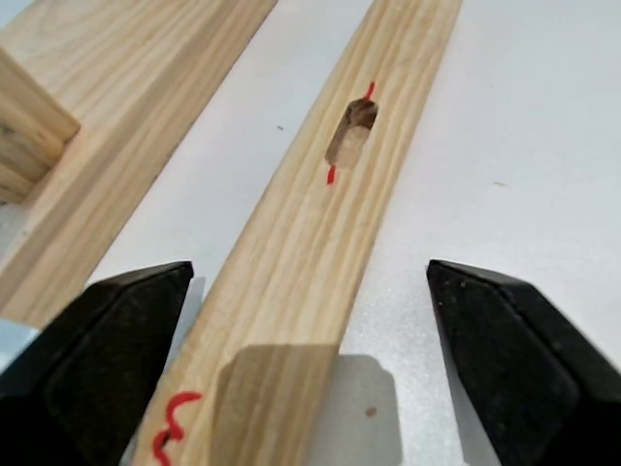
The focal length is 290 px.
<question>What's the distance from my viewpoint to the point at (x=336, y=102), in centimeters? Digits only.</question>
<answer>11</answer>
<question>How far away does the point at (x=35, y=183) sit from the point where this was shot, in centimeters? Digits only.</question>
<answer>11</answer>
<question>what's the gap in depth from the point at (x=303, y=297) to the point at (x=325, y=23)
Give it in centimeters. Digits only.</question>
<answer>7</answer>
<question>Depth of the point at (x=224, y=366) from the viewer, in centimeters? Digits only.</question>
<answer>7</answer>
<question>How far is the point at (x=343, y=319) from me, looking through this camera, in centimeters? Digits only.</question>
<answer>8</answer>
